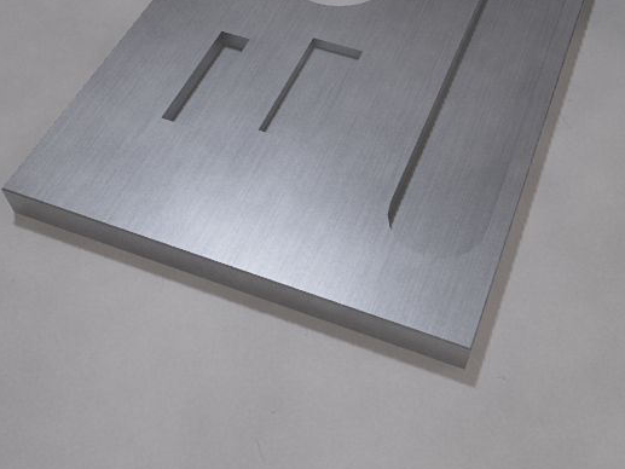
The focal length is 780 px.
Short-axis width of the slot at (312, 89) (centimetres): 1.9
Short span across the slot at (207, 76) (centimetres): 1.2
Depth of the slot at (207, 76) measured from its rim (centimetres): 0.6
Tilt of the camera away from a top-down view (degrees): 34
